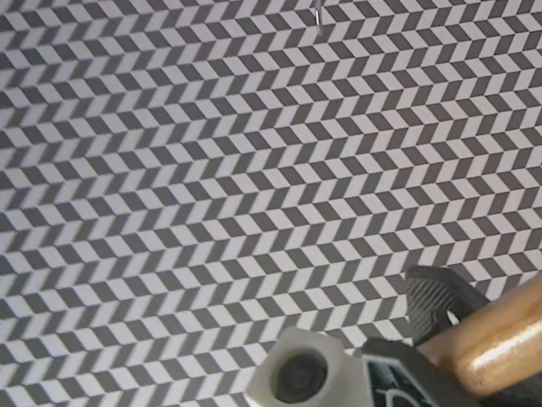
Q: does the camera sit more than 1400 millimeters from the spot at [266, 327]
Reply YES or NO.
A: NO.
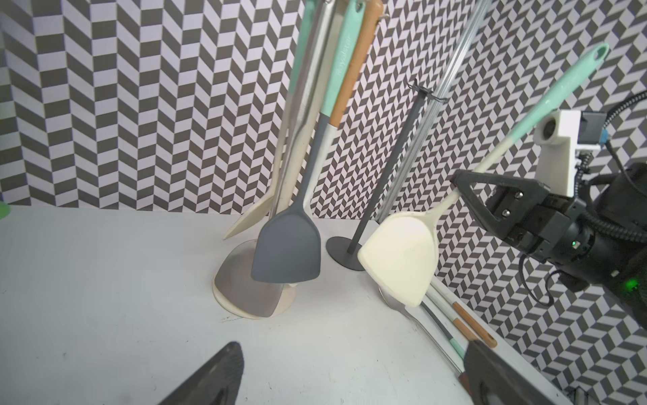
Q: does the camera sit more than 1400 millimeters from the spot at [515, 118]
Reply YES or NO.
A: NO.
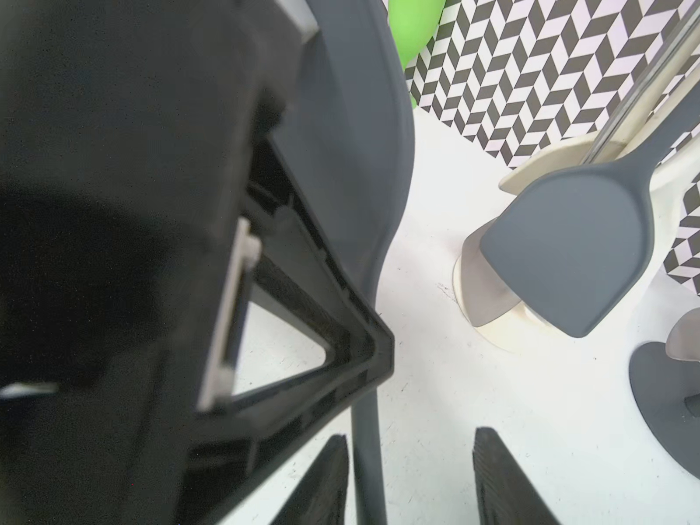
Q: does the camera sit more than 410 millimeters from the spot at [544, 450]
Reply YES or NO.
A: NO.
